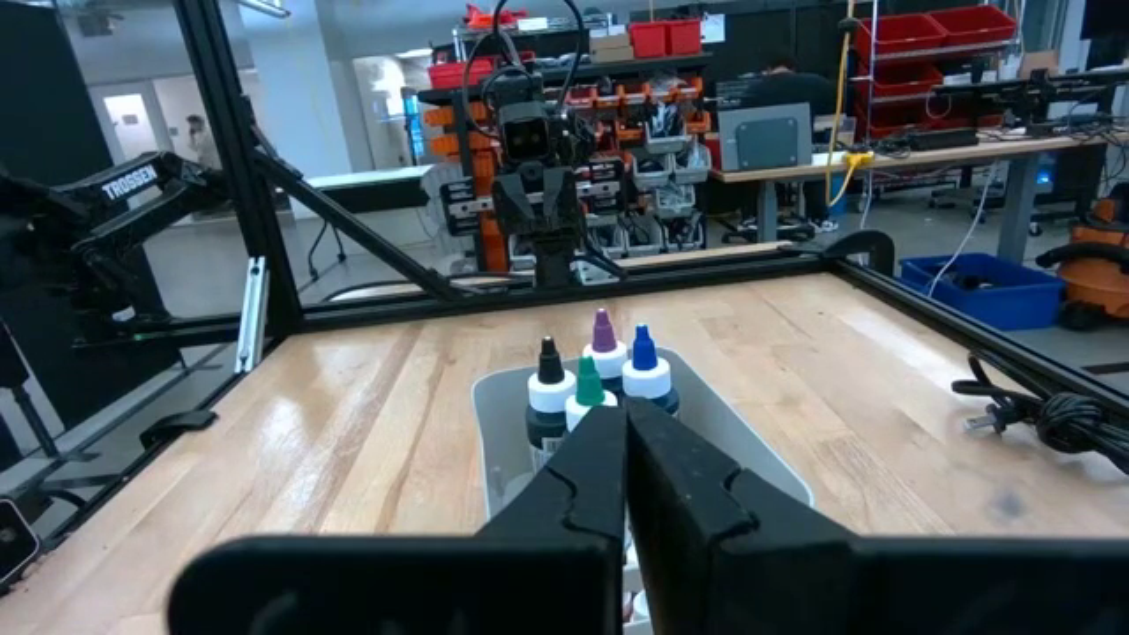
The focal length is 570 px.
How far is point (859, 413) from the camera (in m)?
0.433
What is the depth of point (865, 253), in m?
0.755
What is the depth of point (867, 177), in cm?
237.7
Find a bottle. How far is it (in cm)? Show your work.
Location: (648, 369)
Edge pixels: (622, 380), (670, 366)
Apparent size = sqrt((670 - 622)^2 + (380 - 366)^2) = 50 px
Real size ≈ 2.8 cm
Depth = focal length * real size / apparent size = 570 * 2.8 / 50 = 31.9 cm
